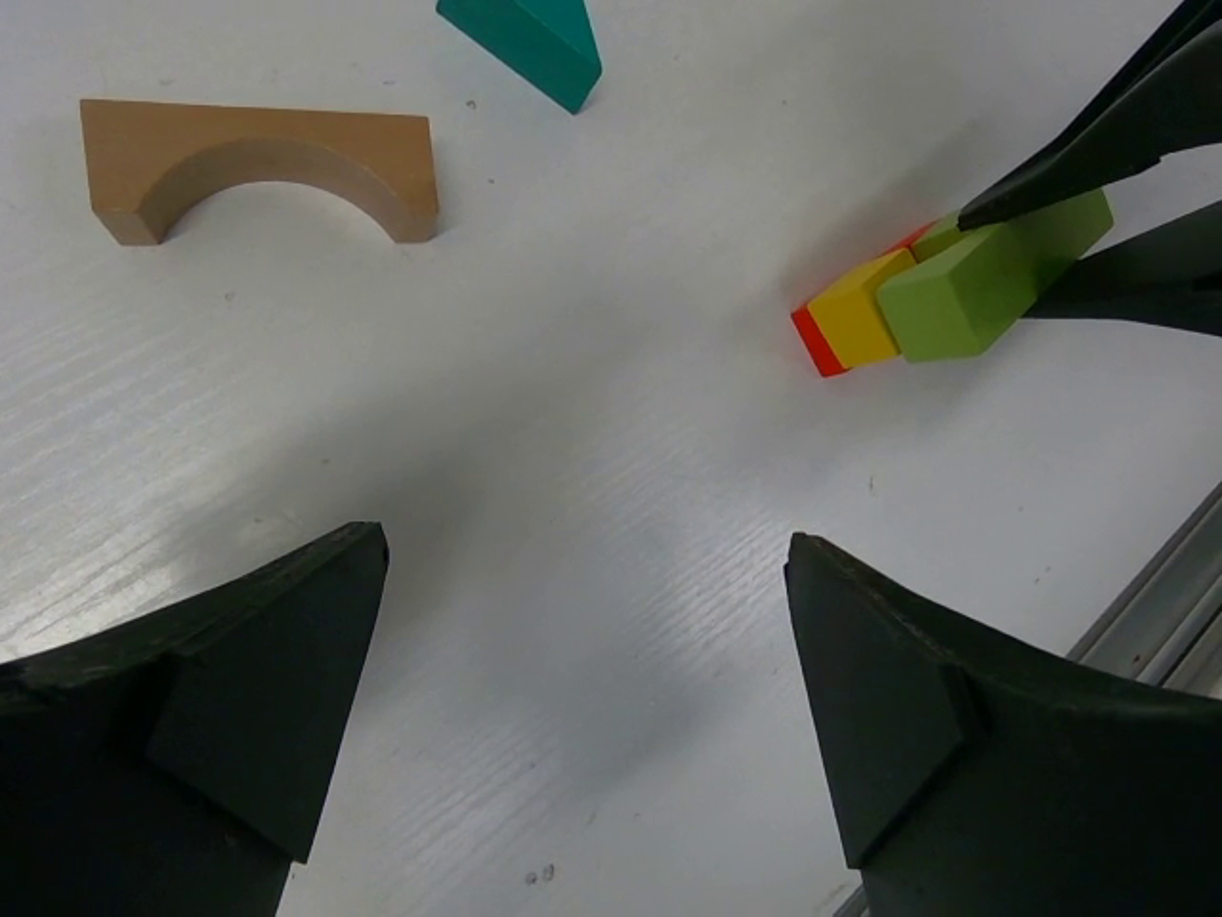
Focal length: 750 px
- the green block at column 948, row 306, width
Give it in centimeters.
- 2.5 cm
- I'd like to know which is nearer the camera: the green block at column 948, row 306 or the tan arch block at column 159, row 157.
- The tan arch block
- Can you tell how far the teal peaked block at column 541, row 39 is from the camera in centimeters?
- 20.5 cm
